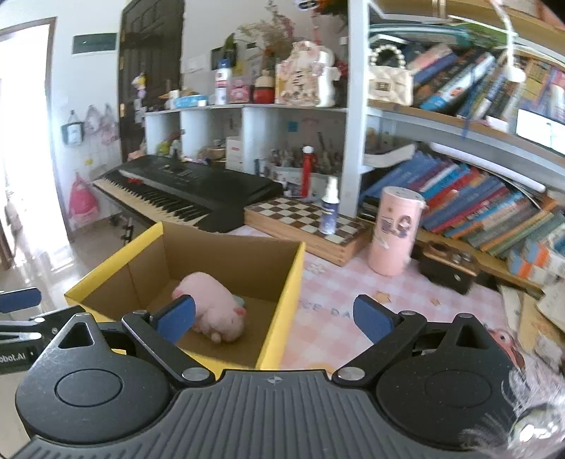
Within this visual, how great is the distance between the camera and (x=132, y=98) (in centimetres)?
175.4

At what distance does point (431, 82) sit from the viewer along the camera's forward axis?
1.430ft

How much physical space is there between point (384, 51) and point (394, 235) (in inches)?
16.44

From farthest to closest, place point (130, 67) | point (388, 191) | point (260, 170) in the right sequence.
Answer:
1. point (130, 67)
2. point (260, 170)
3. point (388, 191)

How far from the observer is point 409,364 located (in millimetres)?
55

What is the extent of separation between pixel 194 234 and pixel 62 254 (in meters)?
2.24

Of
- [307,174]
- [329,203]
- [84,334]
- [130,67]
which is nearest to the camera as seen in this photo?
[84,334]

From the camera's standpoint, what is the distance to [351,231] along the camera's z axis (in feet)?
1.79

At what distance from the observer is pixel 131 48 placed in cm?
158.0

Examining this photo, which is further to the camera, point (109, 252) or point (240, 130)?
point (109, 252)

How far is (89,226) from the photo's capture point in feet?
6.89

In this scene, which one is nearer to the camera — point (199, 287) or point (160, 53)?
point (199, 287)

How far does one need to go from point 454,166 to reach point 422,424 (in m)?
0.62

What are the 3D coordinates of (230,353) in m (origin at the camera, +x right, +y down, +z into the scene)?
(-0.055, 0.156, 0.320)

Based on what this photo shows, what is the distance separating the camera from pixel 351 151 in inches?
22.08

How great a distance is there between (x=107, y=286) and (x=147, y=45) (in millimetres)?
1985

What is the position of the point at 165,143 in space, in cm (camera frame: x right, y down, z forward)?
(-56.6, -47.9, 125.9)

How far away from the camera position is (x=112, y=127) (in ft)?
6.50

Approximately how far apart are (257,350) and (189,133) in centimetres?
101.7

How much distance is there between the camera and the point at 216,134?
46.61 inches

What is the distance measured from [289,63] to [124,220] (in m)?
2.32

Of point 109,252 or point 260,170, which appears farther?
point 109,252

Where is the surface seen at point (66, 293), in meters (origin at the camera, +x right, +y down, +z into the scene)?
(-0.230, 0.066, 0.224)
